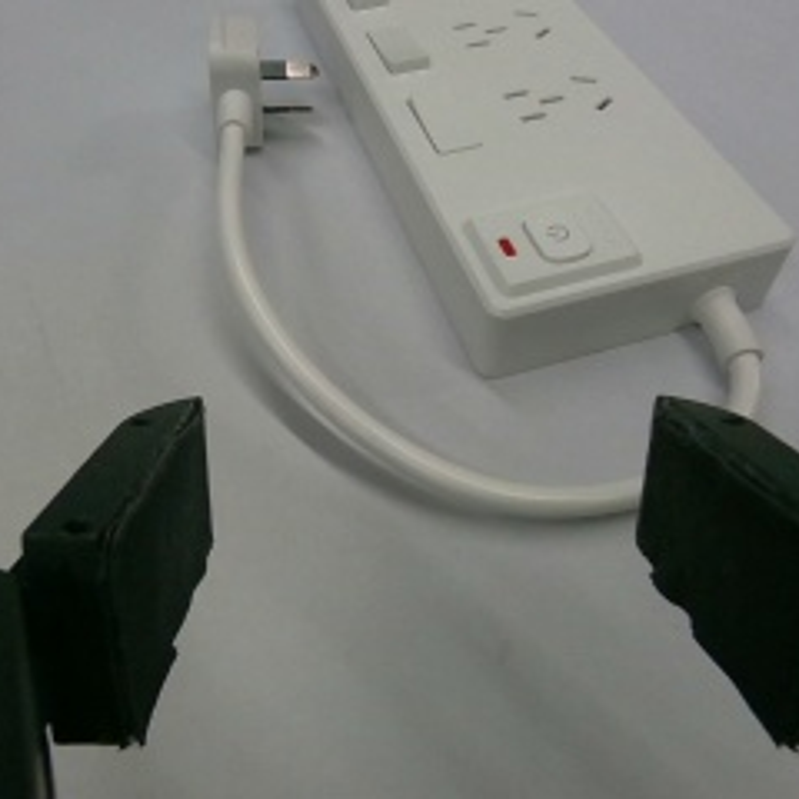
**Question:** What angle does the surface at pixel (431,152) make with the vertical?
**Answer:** 86 deg.

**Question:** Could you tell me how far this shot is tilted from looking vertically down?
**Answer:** 35 deg.

